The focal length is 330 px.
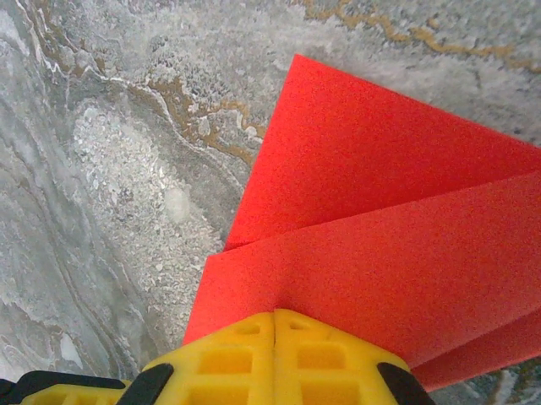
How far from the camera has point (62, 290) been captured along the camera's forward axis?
168 mm

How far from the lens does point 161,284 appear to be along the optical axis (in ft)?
0.40

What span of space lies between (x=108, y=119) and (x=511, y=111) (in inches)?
4.85

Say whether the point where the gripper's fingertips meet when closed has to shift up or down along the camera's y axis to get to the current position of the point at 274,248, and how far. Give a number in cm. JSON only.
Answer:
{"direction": "up", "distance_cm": 2.3}

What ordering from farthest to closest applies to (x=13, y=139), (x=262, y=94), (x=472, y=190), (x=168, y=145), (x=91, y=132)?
(x=13, y=139)
(x=91, y=132)
(x=168, y=145)
(x=262, y=94)
(x=472, y=190)

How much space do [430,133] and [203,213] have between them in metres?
0.07

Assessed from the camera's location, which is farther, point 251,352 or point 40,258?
point 40,258

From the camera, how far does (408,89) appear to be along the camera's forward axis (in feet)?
0.22

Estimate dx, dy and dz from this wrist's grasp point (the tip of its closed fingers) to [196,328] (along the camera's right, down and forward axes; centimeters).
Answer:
(-2.7, 0.8, 2.0)

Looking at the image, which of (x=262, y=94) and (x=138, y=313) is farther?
(x=138, y=313)

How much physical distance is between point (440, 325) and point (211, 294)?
0.07m

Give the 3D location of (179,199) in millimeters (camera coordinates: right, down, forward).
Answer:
(-30, -1, 109)

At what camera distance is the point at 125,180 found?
0.12 meters

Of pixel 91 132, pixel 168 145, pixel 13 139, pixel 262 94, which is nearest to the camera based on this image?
pixel 262 94

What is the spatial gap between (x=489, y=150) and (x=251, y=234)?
2.37 inches

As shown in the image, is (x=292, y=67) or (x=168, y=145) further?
(x=168, y=145)

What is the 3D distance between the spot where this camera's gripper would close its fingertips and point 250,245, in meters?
0.02

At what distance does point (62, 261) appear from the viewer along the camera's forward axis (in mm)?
162

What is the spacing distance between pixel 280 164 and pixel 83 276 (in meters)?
0.12

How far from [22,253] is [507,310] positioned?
226mm

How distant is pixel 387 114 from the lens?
69 millimetres

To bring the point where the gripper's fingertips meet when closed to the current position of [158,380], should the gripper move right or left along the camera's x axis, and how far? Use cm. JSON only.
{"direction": "left", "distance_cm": 2.1}

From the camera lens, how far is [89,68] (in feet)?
0.41

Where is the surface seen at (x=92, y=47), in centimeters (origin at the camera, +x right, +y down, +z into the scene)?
(-6.6, -5.7, 12.1)

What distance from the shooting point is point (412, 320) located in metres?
0.07

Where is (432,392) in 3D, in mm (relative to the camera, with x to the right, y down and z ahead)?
(37, 44, 75)

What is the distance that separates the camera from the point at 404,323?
0.07 metres
